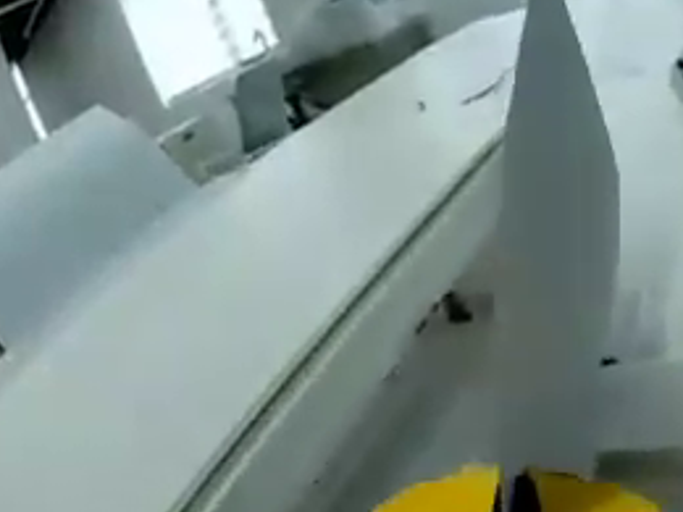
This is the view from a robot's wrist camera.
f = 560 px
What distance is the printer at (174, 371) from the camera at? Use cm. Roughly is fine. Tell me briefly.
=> The printer at (174, 371) has a depth from the camera of 21 cm.
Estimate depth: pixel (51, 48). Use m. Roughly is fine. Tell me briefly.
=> Looking through the camera, pixel (51, 48) is about 5.22 m away.
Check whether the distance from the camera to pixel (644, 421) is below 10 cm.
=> No.
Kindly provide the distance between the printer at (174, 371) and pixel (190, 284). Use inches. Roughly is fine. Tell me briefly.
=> From the printer at (174, 371) to pixel (190, 284) it is 3 in.
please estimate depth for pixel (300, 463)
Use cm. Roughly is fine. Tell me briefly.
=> The range from the camera to pixel (300, 463) is 18 cm.
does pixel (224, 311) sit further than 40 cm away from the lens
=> No.
